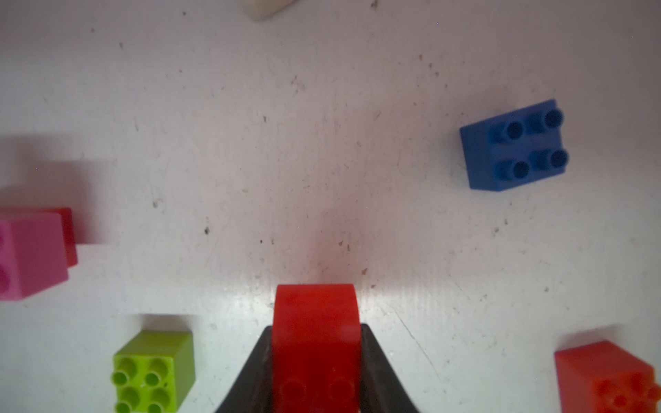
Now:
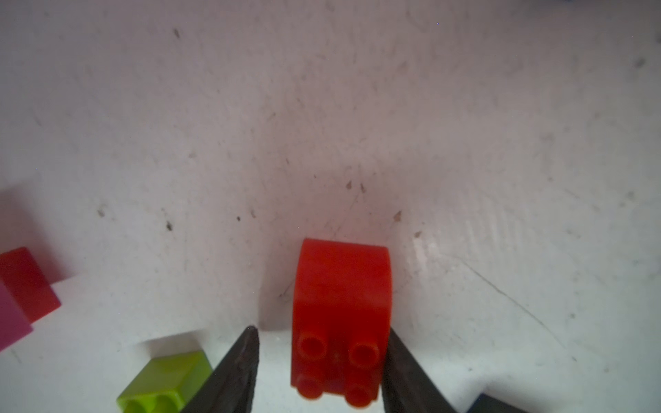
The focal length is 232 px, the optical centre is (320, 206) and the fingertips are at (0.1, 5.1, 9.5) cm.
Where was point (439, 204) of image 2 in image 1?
[389, 271]
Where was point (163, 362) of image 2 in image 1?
[154, 335]
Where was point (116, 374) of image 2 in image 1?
[103, 337]
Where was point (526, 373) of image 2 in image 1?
[417, 396]
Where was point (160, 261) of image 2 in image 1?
[187, 253]
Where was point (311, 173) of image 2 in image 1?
[320, 228]
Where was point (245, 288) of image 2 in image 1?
[247, 292]
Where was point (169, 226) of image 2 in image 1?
[206, 231]
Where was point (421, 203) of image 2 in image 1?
[379, 267]
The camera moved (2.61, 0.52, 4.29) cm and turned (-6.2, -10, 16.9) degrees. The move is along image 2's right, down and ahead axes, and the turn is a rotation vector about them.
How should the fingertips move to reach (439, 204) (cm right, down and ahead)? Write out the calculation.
Match in image 1: (389, 271)
Lens distortion: small, but non-square pixels can throw off triangulation
Estimated depth ≈ 8.1 cm
Right of the camera = (x - centre x) · depth / focal length = (439 - 320) · 8.1 / 232 = 4.2 cm
Down from the camera = (y - centre y) · depth / focal length = (204 - 206) · 8.1 / 232 = -0.1 cm
Offset = (right, down, depth) - fingertips = (4.2, -0.1, 8.1) - (0.1, 5.1, 9.5) = (4.1, -5.2, -1.4) cm
Between the fingers? no
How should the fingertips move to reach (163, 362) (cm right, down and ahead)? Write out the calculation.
Match in image 1: (154, 335)
Lens distortion: small
With the camera's turn undone = (154, 335) rotated by (6.2, 10, -16.9) degrees = (249, 326)
Parallax in x = 249 - 163 = 86 px
Pixels from centre = 249 - 320 = -71 px
Depth = (focal length · move right - pixels from centre · move ahead) / parallax = (232 · 2.61 - (-71) · 4.29) / 86 = (605.52 - (-304.59)) / 86 = 910.11 / 86 = 10.6 cm
Right of the camera ≈ -7.2 cm
Down from the camera ≈ 6.7 cm
Offset = (right, down, depth) - fingertips = (-7.2, 6.7, 10.6) - (0.1, 5.1, 9.5) = (-7.3, 1.6, 1.1) cm
Between the fingers? no
